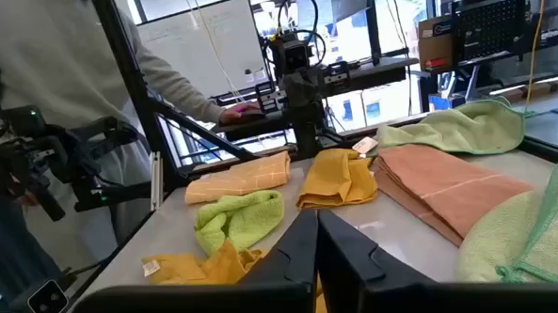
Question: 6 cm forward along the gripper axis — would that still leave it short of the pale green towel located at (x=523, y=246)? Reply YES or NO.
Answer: YES

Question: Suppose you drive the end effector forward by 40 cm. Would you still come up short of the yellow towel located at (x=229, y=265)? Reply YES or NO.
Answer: NO

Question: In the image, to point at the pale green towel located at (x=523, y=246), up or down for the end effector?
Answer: down

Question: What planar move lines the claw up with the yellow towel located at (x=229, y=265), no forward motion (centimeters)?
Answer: 7.5 left; 15.9 down

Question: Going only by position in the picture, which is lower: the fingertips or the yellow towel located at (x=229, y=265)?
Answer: the yellow towel located at (x=229, y=265)

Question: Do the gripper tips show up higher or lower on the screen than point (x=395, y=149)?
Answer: lower

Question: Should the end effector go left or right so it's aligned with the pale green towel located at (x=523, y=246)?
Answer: right

